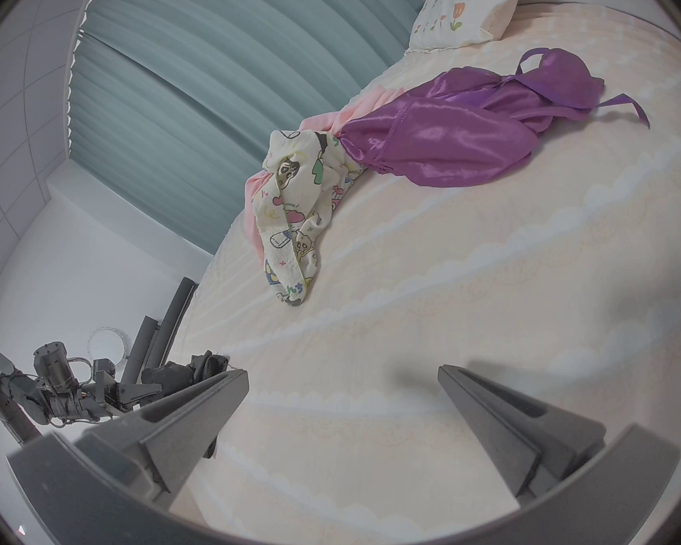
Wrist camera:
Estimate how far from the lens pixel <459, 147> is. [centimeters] Roughly 13.8 centimeters
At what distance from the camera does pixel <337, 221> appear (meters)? Roughly 0.286 meters
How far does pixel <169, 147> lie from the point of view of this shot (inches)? Roughly 52.8 inches
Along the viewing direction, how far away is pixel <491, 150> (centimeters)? Roughly 12.2 centimeters
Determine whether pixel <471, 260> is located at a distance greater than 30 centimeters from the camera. No
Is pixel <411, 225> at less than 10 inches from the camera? Yes
